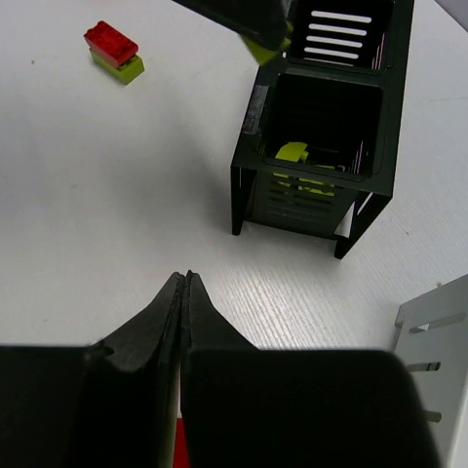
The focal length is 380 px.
If the image were rotated a full 360 degrees, which side would the black container @ (329, 95) be on, left or right?
Answer:
right
If I pad the canvas so the black container @ (329, 95) ends up centred, which side needs the extra padding, right or left?
Answer:
right
From the camera's view, which side of the gripper, left or right, is the same side the yellow-green lego @ (131, 68) is on?
Answer:
left
